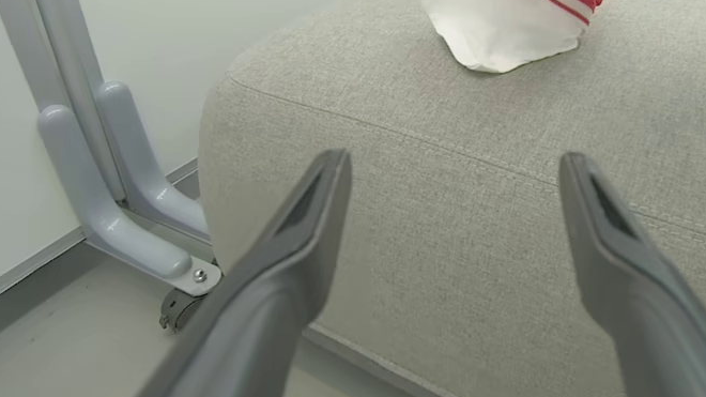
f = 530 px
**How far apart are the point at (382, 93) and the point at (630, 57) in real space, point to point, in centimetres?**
around 20.0 centimetres

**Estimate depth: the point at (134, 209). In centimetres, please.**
around 74.1 centimetres

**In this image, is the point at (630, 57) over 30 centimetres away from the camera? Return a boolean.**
true

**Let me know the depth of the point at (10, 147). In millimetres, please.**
around 609 millimetres

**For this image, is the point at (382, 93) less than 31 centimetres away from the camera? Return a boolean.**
false

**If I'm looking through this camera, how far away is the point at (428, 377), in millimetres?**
around 450 millimetres

